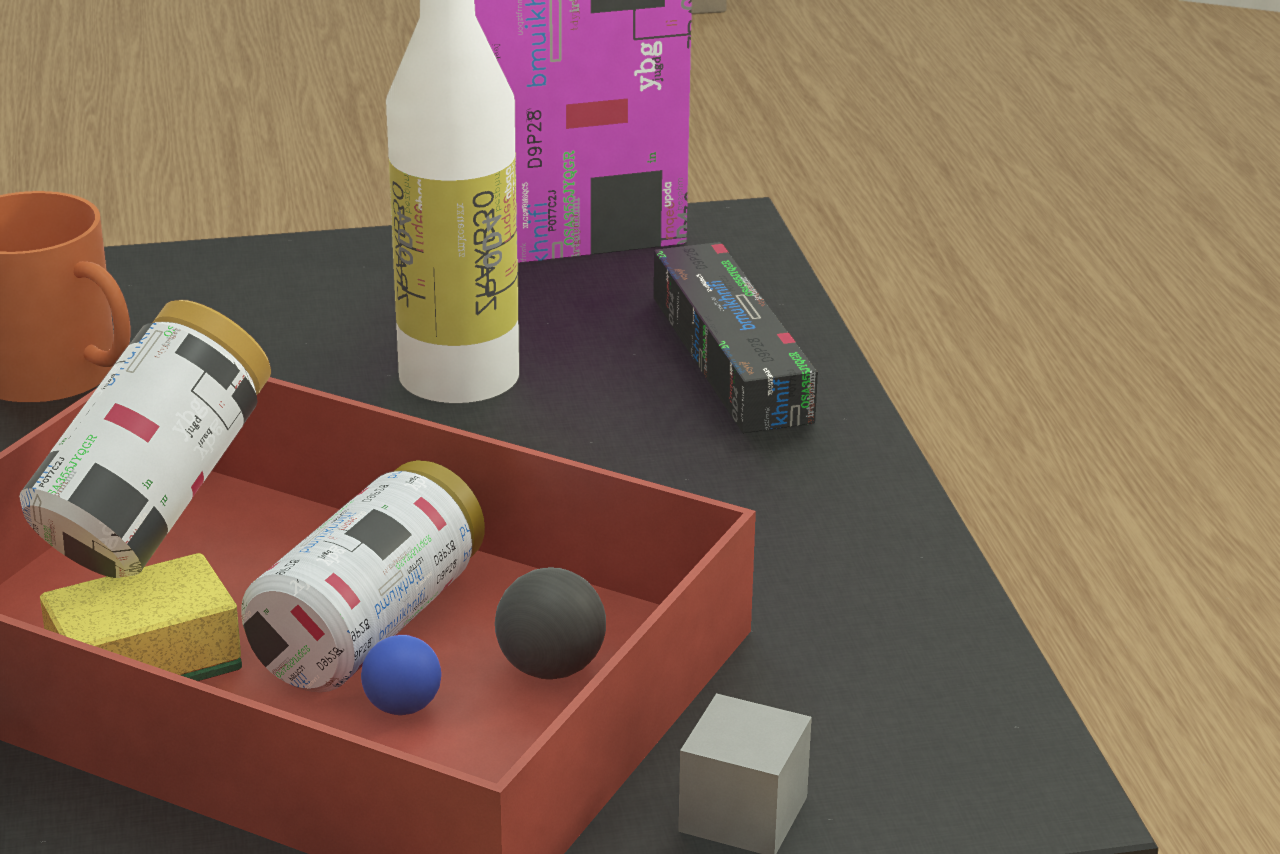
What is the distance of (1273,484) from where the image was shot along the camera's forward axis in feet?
9.700

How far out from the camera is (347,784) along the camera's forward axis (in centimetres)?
106.0

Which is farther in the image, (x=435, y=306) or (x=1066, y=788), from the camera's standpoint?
(x=435, y=306)

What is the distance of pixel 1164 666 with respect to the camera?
8.582 ft

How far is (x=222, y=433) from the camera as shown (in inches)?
47.77

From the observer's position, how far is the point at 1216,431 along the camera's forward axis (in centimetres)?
307.1

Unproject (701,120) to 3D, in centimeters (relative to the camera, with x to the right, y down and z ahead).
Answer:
(10.3, -51.4, 396.4)

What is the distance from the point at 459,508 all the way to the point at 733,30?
320.0cm

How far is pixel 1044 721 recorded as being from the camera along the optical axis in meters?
1.188

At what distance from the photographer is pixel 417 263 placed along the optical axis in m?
1.424

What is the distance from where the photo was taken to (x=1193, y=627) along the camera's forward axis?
268.2 centimetres

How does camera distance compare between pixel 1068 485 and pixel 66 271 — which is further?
pixel 1068 485

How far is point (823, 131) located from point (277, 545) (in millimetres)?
2718

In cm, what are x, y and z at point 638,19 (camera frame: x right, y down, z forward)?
(-0.1, -27.1, 157.3)

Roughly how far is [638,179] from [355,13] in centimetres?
287.8

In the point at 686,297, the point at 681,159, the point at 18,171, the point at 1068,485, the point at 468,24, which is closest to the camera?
the point at 468,24

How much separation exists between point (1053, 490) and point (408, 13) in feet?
6.349
